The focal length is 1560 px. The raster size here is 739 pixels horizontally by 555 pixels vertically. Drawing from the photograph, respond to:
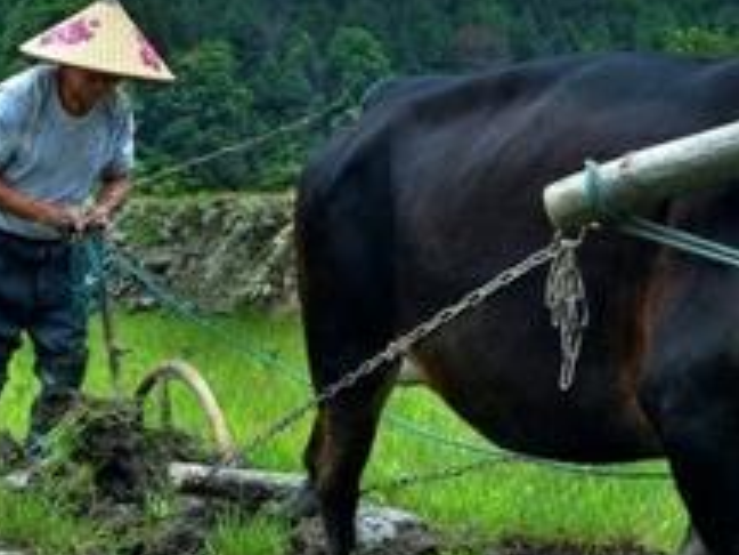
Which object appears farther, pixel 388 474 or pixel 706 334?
pixel 388 474

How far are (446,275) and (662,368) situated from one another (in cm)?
111

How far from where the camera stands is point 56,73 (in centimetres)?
753

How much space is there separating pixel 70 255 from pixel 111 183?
42cm

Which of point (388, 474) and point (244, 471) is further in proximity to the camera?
point (388, 474)

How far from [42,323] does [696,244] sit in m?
4.36

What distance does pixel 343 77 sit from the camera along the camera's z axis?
5511 centimetres

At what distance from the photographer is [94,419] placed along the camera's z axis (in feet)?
23.4

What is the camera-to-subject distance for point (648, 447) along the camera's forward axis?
451cm

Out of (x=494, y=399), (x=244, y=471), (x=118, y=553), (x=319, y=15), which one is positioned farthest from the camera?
(x=319, y=15)

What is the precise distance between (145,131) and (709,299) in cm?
3713

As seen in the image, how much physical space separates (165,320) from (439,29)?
171ft

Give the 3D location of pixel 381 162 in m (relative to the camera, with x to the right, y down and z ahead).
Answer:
(0.05, -0.39, 5.41)

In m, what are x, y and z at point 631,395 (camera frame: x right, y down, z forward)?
(0.75, 0.34, 4.42)

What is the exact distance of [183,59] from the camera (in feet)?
172

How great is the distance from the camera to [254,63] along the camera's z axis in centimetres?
5987

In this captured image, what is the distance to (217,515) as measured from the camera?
6538 mm

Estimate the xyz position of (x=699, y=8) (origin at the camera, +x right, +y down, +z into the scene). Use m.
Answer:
(15.53, -12.67, 73.23)

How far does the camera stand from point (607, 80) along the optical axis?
4824 millimetres

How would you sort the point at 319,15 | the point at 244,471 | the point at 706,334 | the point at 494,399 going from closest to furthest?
the point at 706,334, the point at 494,399, the point at 244,471, the point at 319,15

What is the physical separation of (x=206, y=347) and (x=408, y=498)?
342 inches

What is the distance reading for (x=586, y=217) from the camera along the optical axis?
4.18 meters
